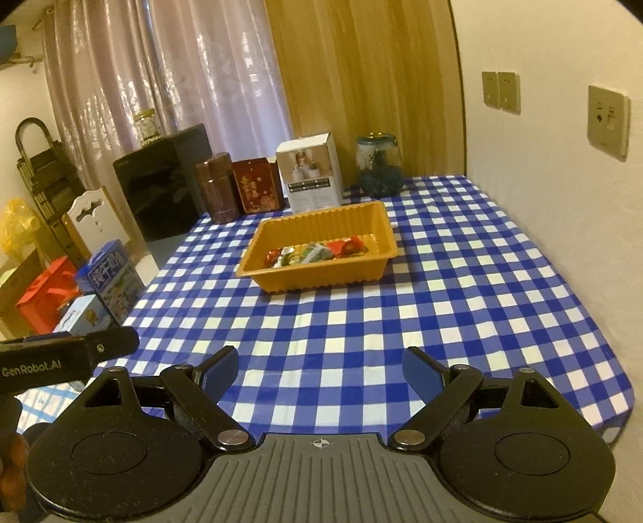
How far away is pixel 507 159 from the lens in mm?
565

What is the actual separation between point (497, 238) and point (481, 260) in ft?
0.32

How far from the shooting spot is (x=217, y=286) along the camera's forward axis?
0.60 meters

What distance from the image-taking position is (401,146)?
816 millimetres

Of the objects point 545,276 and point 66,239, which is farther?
point 66,239

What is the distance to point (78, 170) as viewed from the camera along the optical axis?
168.6 centimetres

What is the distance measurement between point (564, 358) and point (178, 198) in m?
1.20

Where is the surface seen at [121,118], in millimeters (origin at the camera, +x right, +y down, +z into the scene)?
(-1330, -1054, 1454)

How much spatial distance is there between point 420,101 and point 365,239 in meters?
0.47

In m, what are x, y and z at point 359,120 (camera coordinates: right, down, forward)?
(0.105, -0.450, 0.774)

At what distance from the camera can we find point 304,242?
2.211 ft

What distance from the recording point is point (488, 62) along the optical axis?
493mm

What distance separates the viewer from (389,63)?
0.66 m

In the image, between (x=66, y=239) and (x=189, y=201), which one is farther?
(x=66, y=239)

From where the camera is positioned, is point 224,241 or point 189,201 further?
point 189,201

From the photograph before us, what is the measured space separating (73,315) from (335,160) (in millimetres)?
982

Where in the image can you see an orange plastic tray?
(257, 264)

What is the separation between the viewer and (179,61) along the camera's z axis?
1.29m
